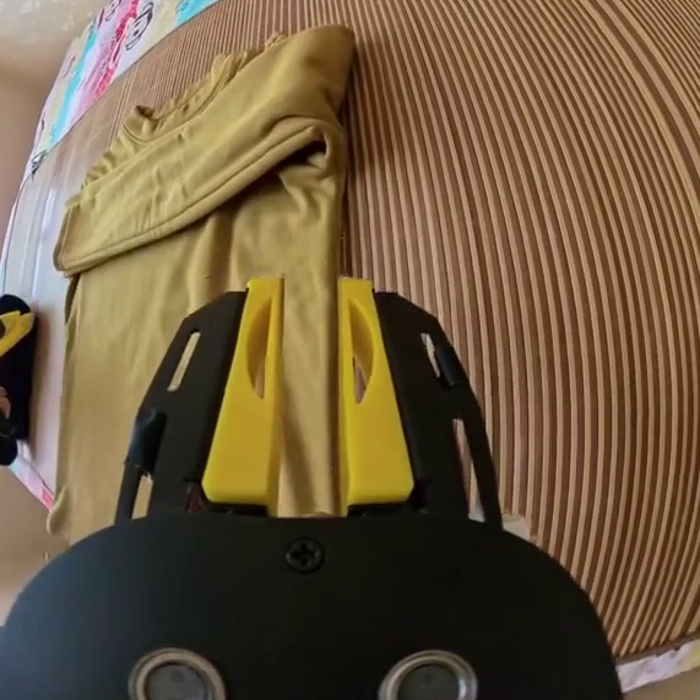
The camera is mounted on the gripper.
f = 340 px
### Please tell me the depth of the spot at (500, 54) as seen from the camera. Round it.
20 cm or so.

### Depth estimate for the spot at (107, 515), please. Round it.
Roughly 36 cm.

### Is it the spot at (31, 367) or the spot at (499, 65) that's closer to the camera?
Closer: the spot at (499, 65)

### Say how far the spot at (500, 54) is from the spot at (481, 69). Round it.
They're about 2 cm apart.

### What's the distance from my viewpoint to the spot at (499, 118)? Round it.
The camera is 20 cm from the spot at (499, 118).

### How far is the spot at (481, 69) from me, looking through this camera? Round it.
21 cm or so.

